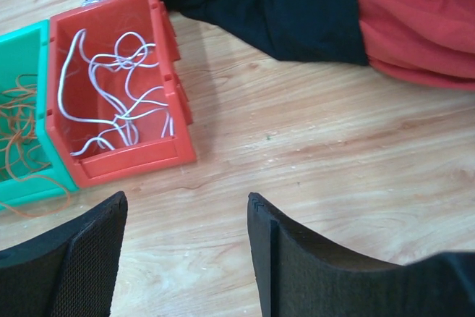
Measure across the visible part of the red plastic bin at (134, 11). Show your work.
Actual size ~ 12.1 cm
Edge pixels: (47, 103), (175, 72)
Apparent size = sqrt((175 - 47)**2 + (103 - 72)**2) = 132 px
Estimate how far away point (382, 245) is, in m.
0.25
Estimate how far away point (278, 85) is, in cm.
32.5
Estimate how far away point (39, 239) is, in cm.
9.0
